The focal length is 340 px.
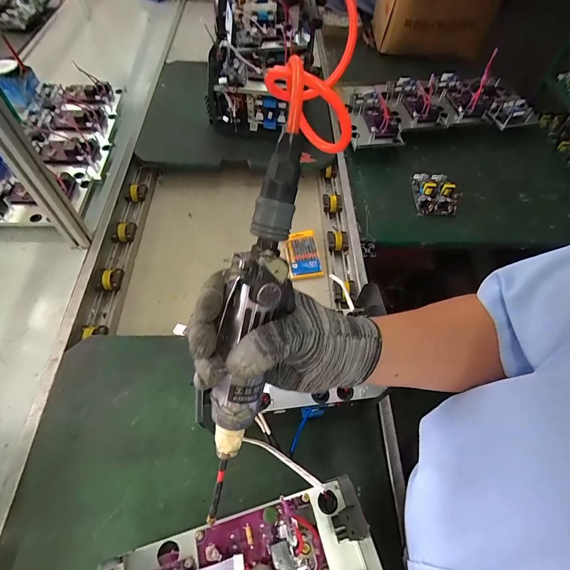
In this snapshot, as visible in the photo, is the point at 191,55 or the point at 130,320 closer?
the point at 130,320

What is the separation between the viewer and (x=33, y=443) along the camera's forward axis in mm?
574

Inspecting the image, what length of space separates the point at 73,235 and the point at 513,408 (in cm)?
85.4

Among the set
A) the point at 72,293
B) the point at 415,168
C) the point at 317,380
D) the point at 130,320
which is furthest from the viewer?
the point at 415,168

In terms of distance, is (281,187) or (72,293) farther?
(72,293)

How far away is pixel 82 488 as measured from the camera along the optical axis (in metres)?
0.536

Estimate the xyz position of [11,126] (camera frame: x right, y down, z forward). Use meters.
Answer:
(-0.454, -0.263, 0.559)

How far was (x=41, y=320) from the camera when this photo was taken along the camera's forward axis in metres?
0.699

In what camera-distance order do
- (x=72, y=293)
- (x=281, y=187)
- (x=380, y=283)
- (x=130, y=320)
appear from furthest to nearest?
(x=380, y=283) > (x=130, y=320) > (x=72, y=293) > (x=281, y=187)

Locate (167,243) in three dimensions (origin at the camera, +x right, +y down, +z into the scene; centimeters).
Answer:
(-30.7, -10.7, 87.6)

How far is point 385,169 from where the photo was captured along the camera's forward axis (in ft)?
3.266

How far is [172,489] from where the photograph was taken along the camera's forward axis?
0.541 metres

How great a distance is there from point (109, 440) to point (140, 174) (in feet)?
2.420

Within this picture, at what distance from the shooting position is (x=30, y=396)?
2.005 feet

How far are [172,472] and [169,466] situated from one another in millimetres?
11

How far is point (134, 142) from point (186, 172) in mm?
174

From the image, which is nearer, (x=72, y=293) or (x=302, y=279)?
(x=72, y=293)

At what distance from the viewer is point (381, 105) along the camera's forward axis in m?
1.030

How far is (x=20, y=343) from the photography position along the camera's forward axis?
0.670 metres

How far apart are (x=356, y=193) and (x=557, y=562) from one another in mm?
850

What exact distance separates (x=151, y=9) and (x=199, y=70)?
0.732m

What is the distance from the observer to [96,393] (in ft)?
2.031

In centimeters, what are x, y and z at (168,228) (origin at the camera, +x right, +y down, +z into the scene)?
(-32.3, -15.7, 93.0)
